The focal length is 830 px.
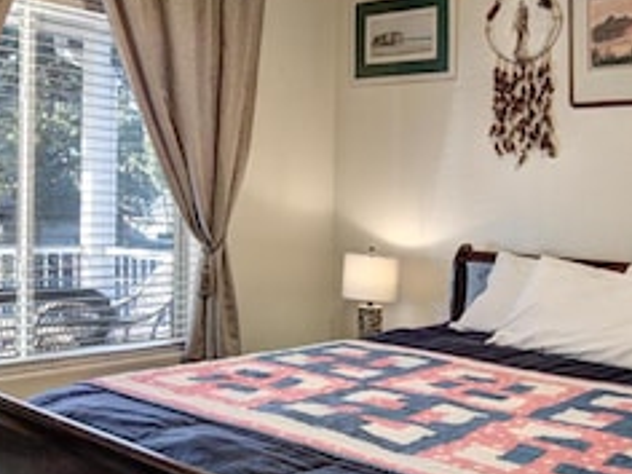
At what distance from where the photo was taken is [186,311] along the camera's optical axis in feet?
12.3

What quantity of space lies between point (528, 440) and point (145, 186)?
7.34ft

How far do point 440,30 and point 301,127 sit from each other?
2.71 ft

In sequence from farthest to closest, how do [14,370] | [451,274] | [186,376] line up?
1. [451,274]
2. [14,370]
3. [186,376]

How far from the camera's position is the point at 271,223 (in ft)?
13.2

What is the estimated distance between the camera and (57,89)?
326 cm

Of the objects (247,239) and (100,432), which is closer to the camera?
(100,432)

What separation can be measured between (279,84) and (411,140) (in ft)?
2.27

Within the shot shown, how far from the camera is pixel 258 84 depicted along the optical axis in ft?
12.8

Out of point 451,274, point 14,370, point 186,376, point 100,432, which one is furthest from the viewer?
point 451,274

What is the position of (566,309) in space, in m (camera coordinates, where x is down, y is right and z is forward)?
(0.25, 0.87, 2.85)

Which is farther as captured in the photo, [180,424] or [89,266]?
[89,266]

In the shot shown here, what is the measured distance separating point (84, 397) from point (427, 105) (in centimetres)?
232

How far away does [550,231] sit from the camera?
3.47 m

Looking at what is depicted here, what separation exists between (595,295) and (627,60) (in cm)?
103

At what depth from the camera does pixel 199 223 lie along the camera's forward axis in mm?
3593

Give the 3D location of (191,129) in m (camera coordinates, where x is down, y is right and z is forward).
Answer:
(-0.45, -0.52, 3.49)

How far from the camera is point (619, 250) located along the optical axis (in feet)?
10.7

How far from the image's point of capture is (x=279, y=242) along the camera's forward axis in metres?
4.06

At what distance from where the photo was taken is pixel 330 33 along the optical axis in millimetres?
4251

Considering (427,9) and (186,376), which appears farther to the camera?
(427,9)

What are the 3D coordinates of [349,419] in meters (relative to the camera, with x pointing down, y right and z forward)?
(0.44, 0.08, 1.98)

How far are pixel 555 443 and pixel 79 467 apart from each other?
1.00 meters
